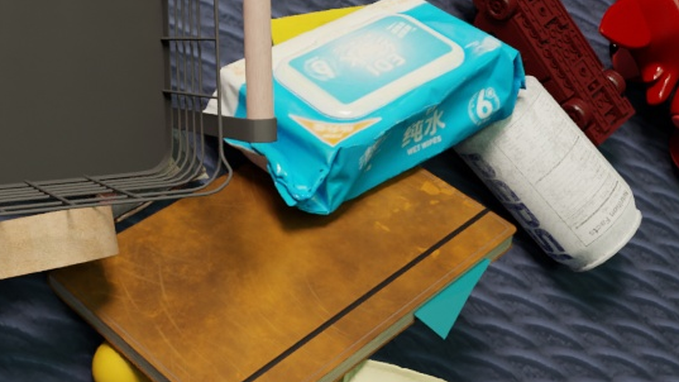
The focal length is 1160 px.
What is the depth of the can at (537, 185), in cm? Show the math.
Edge pixels: (495, 122), (612, 256)
Actual size across the view ≈ 13.0 cm
Size in pixels = sqrt((612 - 495)^2 + (256 - 122)^2) = 178 px
Distance = focal length * actual size / size in pixels = 1160 * 13.0 / 178 = 84.7 cm
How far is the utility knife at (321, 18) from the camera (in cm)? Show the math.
Edge pixels: (273, 42), (360, 7)
Actual size across the view ≈ 6.8 cm
Size in pixels = sqrt((360 - 273)^2 + (42 - 7)^2) = 94 px
Distance = focal length * actual size / size in pixels = 1160 * 6.8 / 94 = 83.9 cm
